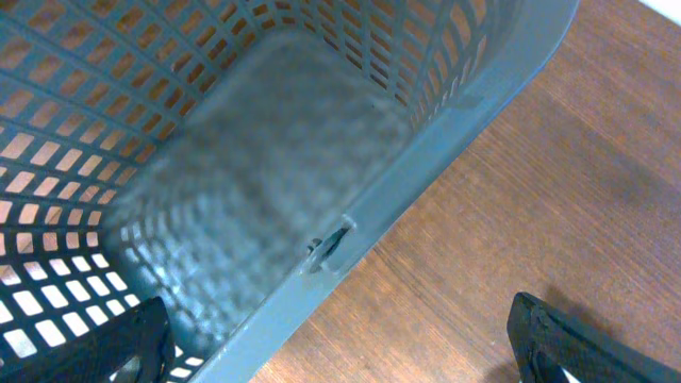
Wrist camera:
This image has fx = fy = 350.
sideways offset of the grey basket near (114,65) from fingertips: 193 millimetres left
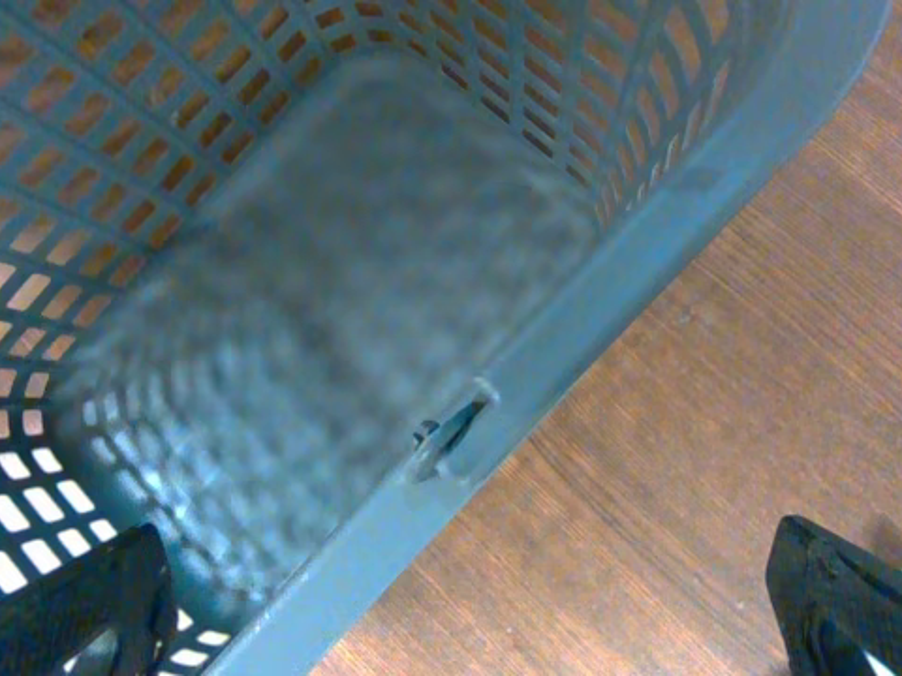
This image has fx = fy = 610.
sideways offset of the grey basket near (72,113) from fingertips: 204 millimetres left
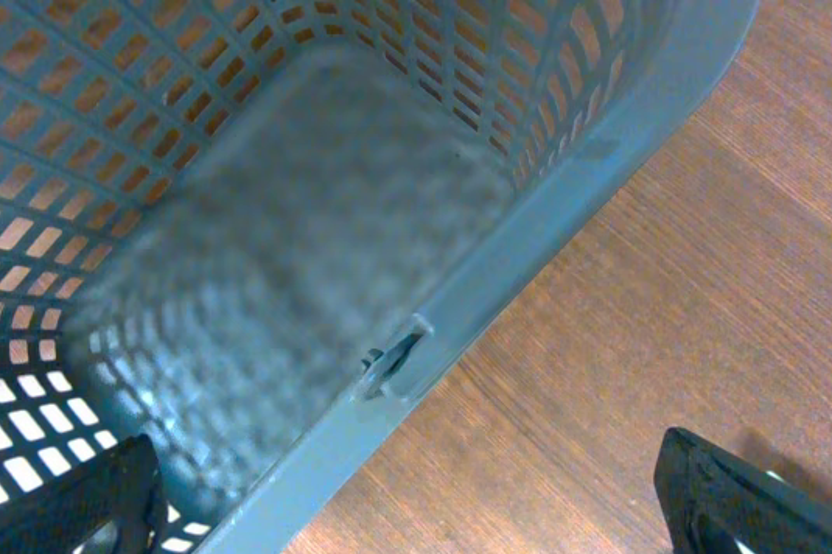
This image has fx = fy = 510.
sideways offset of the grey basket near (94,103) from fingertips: 203 millimetres left
